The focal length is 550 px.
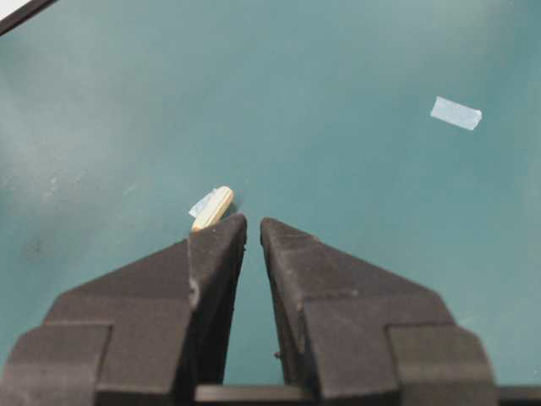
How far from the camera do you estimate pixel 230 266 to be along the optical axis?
0.408 feet

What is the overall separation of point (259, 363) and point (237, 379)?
10 millimetres

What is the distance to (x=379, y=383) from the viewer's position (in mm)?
78

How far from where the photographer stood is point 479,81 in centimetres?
32.2

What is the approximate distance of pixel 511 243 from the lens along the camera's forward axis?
0.256 meters

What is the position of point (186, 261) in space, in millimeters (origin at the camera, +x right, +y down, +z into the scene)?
(-16, 10, 109)

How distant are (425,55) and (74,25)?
0.647 ft

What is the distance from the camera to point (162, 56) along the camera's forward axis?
0.917 ft

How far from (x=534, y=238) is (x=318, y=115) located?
0.119 meters

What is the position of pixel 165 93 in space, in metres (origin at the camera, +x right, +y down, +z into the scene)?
(-0.049, -0.056, 0.265)

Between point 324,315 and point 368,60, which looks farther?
point 368,60

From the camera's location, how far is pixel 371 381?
7.8 centimetres

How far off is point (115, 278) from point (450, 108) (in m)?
0.250

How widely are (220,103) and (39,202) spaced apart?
0.098 m

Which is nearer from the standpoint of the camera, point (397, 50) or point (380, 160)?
point (380, 160)

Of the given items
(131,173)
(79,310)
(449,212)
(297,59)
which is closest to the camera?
(79,310)

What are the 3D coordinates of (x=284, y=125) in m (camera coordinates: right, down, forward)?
(0.009, -0.042, 0.269)

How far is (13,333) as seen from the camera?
0.612 feet

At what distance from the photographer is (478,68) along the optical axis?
329mm

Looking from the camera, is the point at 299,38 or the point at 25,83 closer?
the point at 25,83

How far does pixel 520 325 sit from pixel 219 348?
0.161 m

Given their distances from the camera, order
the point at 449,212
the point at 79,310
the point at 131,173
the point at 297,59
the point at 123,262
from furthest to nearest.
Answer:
the point at 297,59 > the point at 449,212 > the point at 131,173 > the point at 123,262 > the point at 79,310

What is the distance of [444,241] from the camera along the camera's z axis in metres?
0.249
